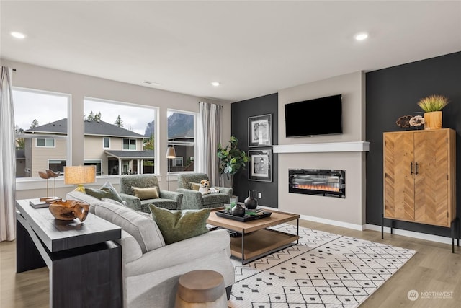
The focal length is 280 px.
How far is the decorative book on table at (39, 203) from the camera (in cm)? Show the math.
Endpoints: (29, 203), (49, 203)
Physical size ≈ 18.5 cm
Apparent size = 49 − 29 = 20 px
Depth = focal length × physical size ÷ apparent size = 280 × 18.5 ÷ 20 = 259.0 cm
